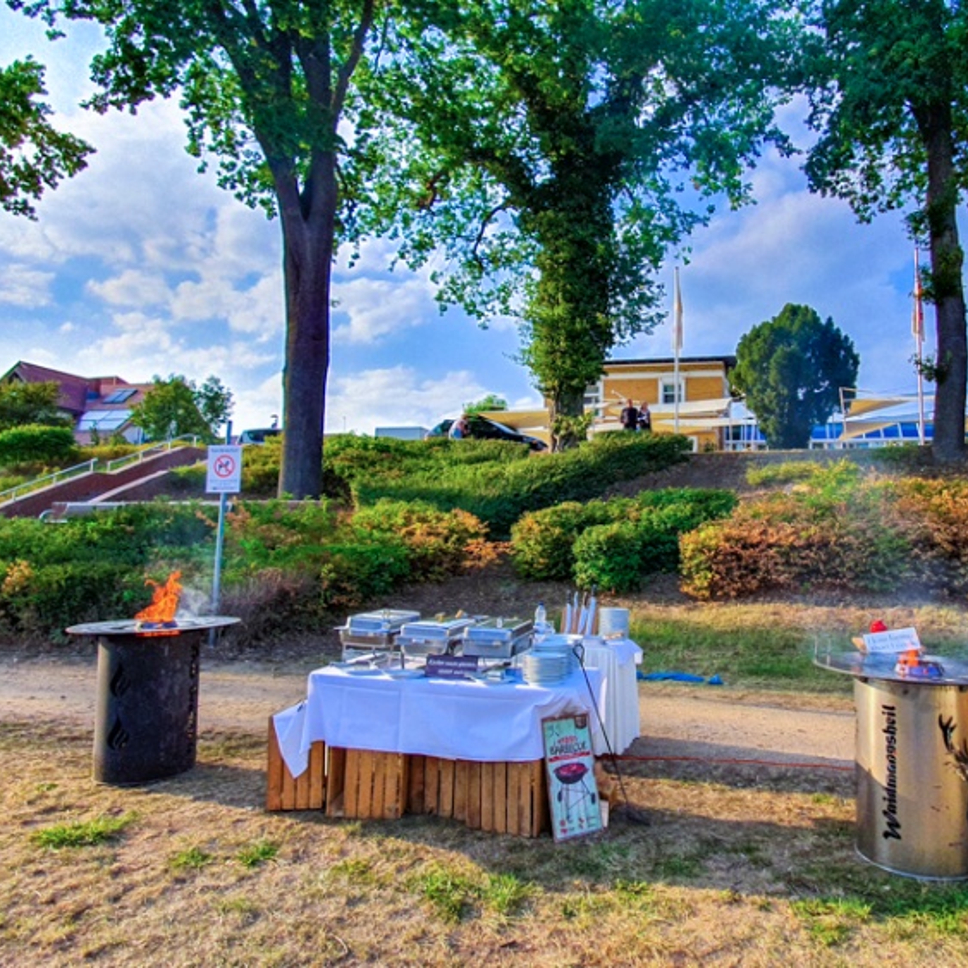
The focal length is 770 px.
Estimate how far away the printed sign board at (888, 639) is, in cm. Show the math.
Edge pixels: (864, 646), (918, 638)
Actual size ≈ 29.4 cm
Apparent size = sqrt((918 - 864)^2 + (646 - 638)^2) = 55 px
Distance = focal length * actual size / apparent size = 770 * 29.4 / 55 = 411.6 cm
